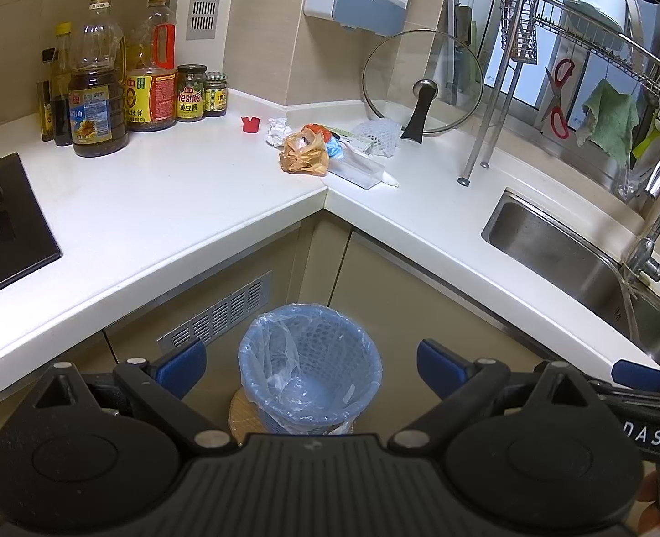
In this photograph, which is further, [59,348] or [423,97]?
[423,97]

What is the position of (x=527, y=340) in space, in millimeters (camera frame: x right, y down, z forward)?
(288, 105, 428)

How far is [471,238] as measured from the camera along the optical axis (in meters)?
0.506

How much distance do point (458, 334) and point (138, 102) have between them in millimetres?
713

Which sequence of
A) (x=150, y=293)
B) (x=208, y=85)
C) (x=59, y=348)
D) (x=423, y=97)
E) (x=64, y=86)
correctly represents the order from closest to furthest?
(x=59, y=348)
(x=150, y=293)
(x=64, y=86)
(x=208, y=85)
(x=423, y=97)

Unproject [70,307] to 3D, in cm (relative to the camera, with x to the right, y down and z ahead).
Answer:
(-24.2, 3.9, 24.9)

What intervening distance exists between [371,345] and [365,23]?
647 mm

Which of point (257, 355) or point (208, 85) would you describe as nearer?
point (257, 355)

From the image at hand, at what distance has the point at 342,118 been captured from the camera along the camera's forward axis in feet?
2.660

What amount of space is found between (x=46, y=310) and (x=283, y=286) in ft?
1.385

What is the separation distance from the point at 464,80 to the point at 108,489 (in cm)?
108.8

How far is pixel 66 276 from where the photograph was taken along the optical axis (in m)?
0.274

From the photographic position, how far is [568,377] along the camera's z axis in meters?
0.077

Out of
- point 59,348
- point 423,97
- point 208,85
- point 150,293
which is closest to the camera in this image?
point 59,348

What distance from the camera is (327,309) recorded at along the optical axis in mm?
653

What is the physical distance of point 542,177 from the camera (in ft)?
2.577

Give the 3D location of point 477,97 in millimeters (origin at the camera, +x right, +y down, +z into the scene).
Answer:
(443, -497, 845)

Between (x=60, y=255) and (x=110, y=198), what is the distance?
0.129m

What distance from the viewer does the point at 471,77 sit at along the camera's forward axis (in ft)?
2.714

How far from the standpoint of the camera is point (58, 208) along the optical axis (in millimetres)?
347

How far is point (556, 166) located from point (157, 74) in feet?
3.261

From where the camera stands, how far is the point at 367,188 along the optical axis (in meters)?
0.544

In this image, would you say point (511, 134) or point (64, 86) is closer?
point (64, 86)
